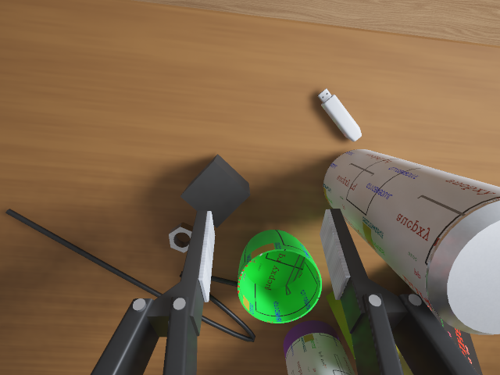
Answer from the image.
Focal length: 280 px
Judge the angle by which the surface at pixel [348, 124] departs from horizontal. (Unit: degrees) 1°
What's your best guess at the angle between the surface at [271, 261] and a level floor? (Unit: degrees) 0°
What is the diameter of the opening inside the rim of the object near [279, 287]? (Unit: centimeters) 5.7 centimetres
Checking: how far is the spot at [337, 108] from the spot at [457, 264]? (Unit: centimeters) 13.6 centimetres
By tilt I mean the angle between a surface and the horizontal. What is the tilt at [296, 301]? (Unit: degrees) 87°
